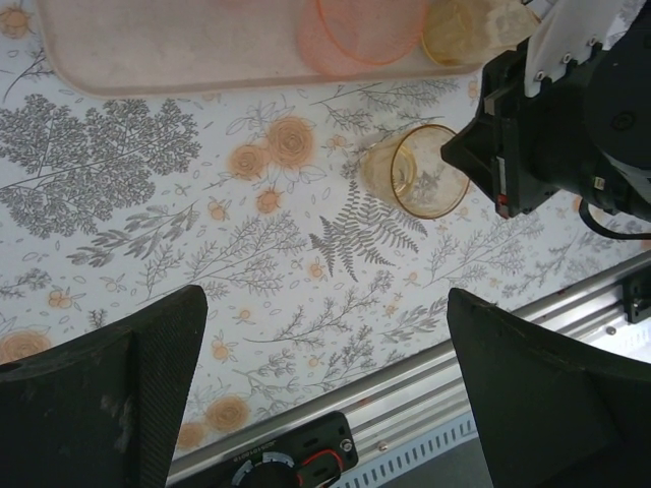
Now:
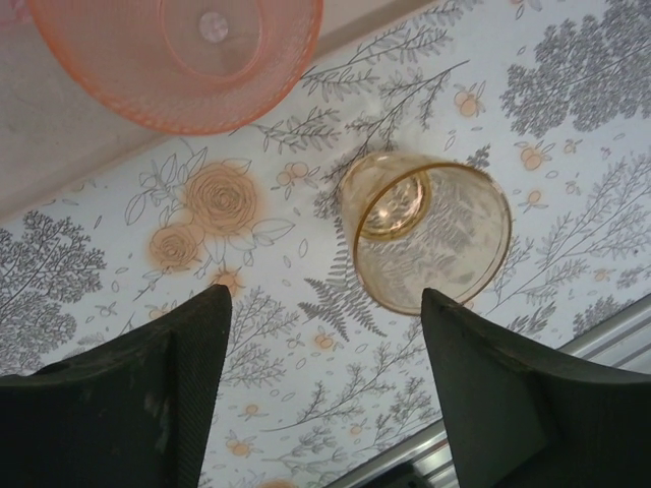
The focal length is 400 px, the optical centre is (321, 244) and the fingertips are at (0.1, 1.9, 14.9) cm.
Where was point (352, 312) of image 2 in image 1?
[341, 253]
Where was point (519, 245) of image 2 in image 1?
[450, 242]
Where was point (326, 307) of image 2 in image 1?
[326, 243]
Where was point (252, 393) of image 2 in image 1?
[251, 300]
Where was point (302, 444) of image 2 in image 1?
[269, 364]
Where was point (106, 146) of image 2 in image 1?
[239, 80]
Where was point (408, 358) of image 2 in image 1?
[366, 306]
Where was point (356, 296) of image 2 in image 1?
[347, 241]
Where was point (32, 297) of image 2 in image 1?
[135, 160]
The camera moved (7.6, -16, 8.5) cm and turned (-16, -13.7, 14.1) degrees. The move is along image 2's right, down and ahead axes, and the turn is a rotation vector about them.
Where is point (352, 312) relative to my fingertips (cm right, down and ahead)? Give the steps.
In image 1: (341, 253)
Lens distortion: small
Corrected for the turn = (341, 253) rotated by (16, 13.7, -14.1) degrees = (429, 119)
Disparity in y = 119 - 312 = -193 px
Pixels from centre = 119 - 244 = -125 px
Depth = (focal length * move down - pixels from centre * move ahead) / disparity = (400 * (-16) - (-125) * 8.5) / (-193) = (-6400 - (-1062.5)) / (-193) = -5337.5 / (-193) = 27.7 cm
Right of the camera = (x - centre x) * depth / focal length = (352 - 321) * 27.7 / 400 = 2.1 cm
Down from the camera = (y - centre y) * depth / focal length = (312 - 244) * 27.7 / 400 = 4.7 cm
Offset = (right, down, depth) - fingertips = (2.1, 4.7, 27.7) - (0.1, 1.9, 14.9) = (2.0, 2.8, 12.8) cm
Between the fingers? no
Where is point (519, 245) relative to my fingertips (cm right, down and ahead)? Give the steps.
In image 1: (450, 242)
Lens distortion: small
Corrected for the turn = (450, 242) rotated by (16, 13.7, -14.1) degrees = (557, 69)
Disparity in y = 69 - 245 = -176 px
Pixels from centre = 69 - 244 = -175 px
Depth = (focal length * move down - pixels from centre * move ahead) / disparity = (400 * (-16) - (-175) * 8.5) / (-176) = (-6400 - (-1487.5)) / (-176) = -4912.5 / (-176) = 27.9 cm
Right of the camera = (x - centre x) * depth / focal length = (519 - 321) * 27.9 / 400 = 13.8 cm
Down from the camera = (y - centre y) * depth / focal length = (245 - 244) * 27.9 / 400 = 0.1 cm
Offset = (right, down, depth) - fingertips = (13.8, 0.1, 27.9) - (0.1, 1.9, 14.9) = (13.7, -1.8, 13.0) cm
Between the fingers? no
